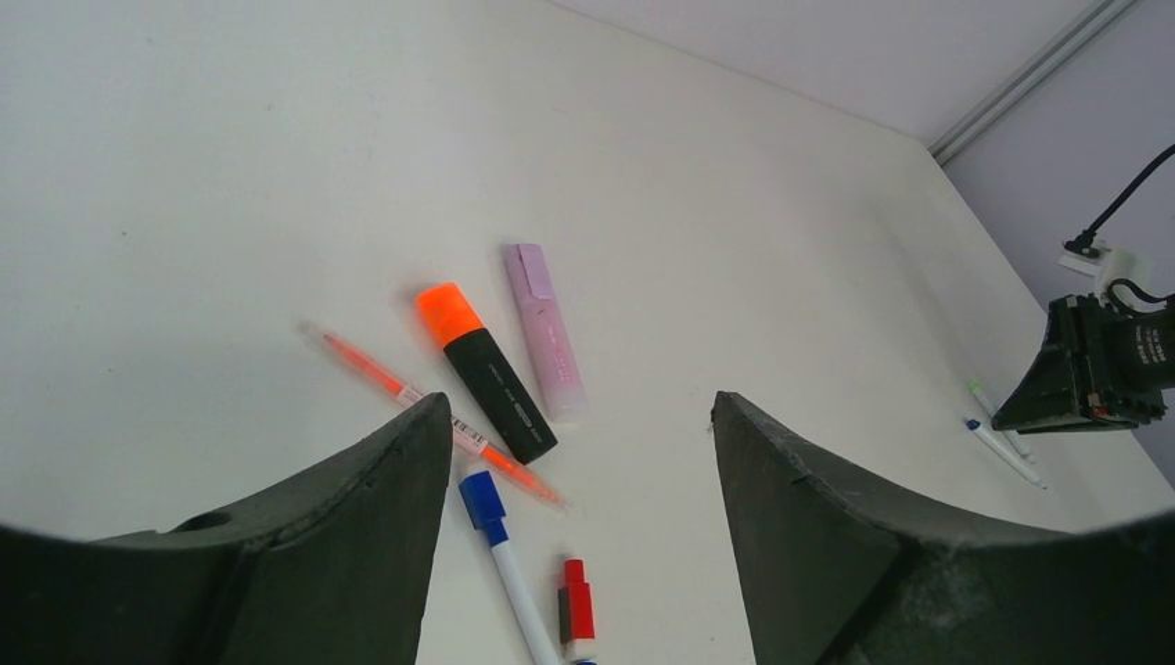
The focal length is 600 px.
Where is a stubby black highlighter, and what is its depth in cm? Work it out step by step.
Pixel: (459, 331)
Opposite edges: (430, 288), (541, 454)
Size in the image = √((541 - 430)² + (454 - 288)²) = 200 px
Physical size ≈ 10.7 cm
Depth = focal length · physical size / size in the image = 600 · 10.7 / 200 = 32.1 cm
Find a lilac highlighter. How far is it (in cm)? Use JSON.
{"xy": [549, 345], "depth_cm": 33.9}
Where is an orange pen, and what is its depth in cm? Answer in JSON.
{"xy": [377, 370], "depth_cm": 29.4}
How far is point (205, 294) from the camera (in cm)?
27.8
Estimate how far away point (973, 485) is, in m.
0.471
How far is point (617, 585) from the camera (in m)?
0.292
